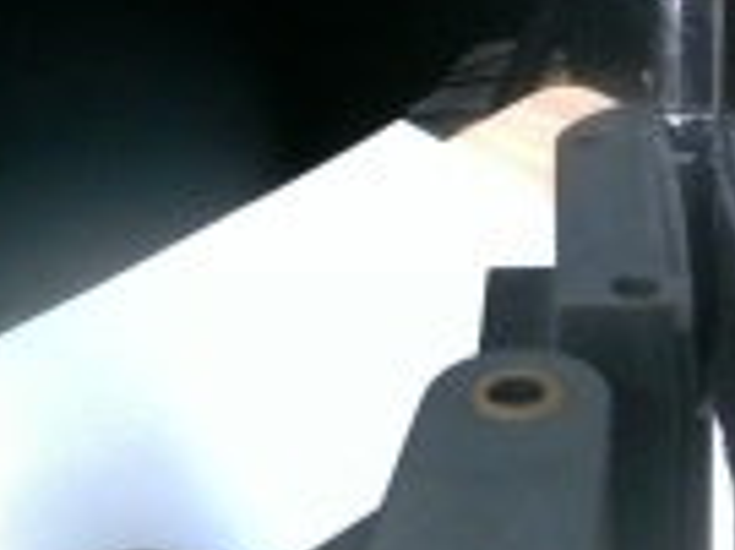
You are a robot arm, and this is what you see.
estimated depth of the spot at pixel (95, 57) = 1042 millimetres
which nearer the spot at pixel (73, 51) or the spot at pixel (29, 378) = the spot at pixel (29, 378)
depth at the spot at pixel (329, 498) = 415 millimetres
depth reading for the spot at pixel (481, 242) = 502 millimetres
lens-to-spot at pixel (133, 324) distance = 523 millimetres
